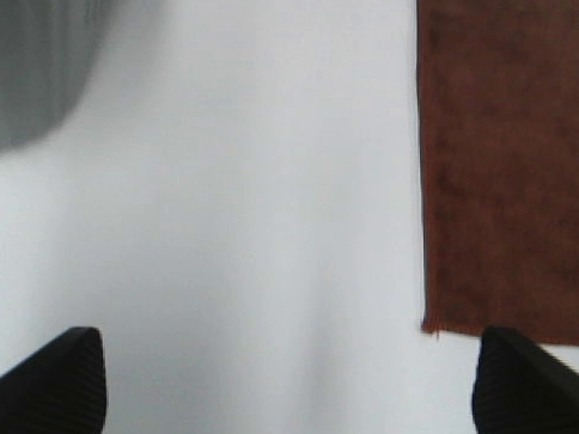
> Compared with the basket located at column 1, row 50, which side is the towel located at column 546, row 146 on in the image, left or right?
Right
> If the robot picked up the basket located at column 1, row 50 and set it down at the towel located at column 546, row 146, would the object move farther from the camera or closer to the camera?
Farther
